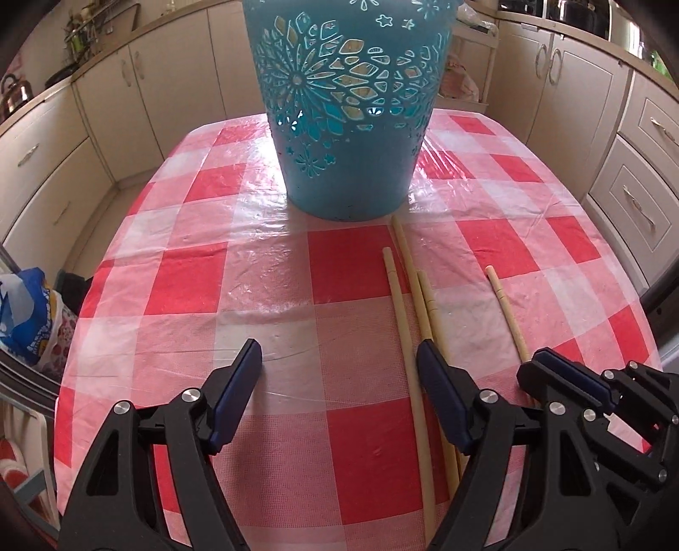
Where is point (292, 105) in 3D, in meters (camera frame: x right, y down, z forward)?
(-0.024, -0.090, 0.116)

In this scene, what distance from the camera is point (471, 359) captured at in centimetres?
11.9

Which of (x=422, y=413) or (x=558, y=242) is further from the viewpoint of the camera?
(x=558, y=242)

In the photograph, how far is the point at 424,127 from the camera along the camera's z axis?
0.140 m

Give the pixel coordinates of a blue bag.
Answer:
[30, 313]

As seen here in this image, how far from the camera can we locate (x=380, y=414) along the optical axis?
0.346ft

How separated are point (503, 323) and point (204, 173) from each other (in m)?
0.285

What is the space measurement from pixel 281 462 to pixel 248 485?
0.067 ft

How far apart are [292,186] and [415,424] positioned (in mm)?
165

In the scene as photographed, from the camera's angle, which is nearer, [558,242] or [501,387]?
[501,387]

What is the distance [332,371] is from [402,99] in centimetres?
14.0

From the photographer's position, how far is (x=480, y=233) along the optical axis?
17.3 cm

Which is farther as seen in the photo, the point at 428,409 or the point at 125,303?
the point at 125,303

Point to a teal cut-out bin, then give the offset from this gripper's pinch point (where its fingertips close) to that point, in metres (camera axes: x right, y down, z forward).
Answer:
[348,110], offset (0.006, -0.116, -0.020)

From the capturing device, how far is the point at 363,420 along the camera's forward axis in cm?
10.4

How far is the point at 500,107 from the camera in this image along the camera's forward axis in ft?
2.424

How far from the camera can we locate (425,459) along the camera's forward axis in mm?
90

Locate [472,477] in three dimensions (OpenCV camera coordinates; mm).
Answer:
(32, 47, 41)

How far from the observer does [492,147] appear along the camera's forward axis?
26.2 cm
